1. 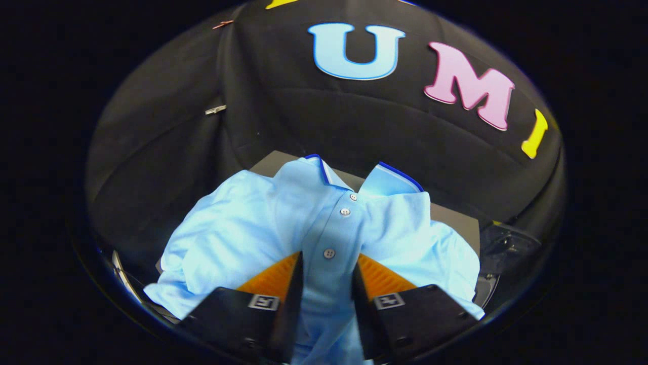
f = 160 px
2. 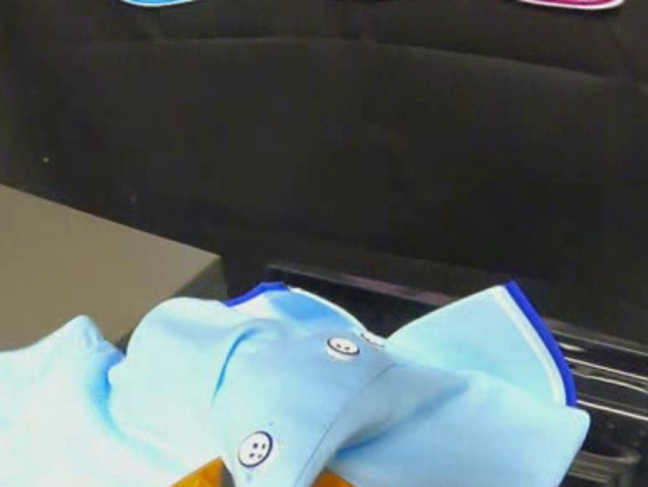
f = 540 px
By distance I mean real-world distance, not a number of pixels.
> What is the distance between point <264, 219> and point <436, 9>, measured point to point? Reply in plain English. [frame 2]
The actual distance between point <264, 219> and point <436, 9> is close to 49.0 cm.
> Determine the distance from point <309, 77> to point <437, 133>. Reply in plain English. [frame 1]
The actual distance between point <309, 77> and point <437, 133> is close to 54.5 cm.
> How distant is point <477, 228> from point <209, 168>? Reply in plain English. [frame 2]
The distance of point <209, 168> from point <477, 228> is about 45.4 cm.
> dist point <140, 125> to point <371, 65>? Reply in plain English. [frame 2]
From point <140, 125> to point <371, 65> it is 45.2 cm.
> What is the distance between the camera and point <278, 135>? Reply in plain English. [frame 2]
The depth of point <278, 135> is 80.2 cm.
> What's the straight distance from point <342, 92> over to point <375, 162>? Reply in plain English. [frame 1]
The 3D distance between point <342, 92> and point <375, 162> comes to 36.2 cm.
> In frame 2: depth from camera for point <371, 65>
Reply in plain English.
Point <371, 65> is at a depth of 67.8 cm.
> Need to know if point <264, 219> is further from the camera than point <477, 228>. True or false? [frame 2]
True
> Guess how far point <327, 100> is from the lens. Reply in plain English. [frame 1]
The camera is separated from point <327, 100> by 54.6 cm.
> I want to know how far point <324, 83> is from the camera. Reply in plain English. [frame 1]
Measured from the camera, point <324, 83> is 49.2 cm away.
